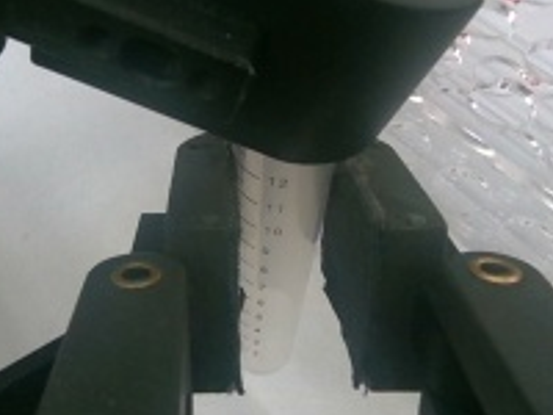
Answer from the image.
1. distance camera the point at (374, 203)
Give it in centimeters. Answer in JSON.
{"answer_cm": 8.2}
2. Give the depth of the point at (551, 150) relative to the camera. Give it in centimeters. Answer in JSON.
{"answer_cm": 14.6}
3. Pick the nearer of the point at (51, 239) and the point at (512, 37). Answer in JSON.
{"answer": "point at (512, 37)"}
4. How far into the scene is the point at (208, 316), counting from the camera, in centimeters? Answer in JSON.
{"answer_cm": 7.9}
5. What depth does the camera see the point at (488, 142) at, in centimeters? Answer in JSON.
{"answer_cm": 14.8}
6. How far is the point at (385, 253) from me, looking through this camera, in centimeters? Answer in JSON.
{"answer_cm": 7.8}
